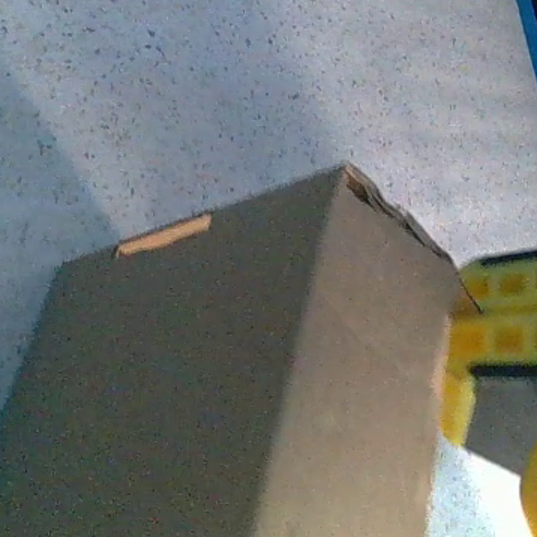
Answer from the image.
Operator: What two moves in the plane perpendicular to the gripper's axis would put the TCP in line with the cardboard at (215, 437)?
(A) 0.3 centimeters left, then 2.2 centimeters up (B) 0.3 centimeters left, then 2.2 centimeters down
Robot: (B) 0.3 centimeters left, then 2.2 centimeters down
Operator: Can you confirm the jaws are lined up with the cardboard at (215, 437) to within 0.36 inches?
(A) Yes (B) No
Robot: (B) No
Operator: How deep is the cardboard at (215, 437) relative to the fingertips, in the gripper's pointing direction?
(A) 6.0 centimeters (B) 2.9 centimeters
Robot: (B) 2.9 centimeters
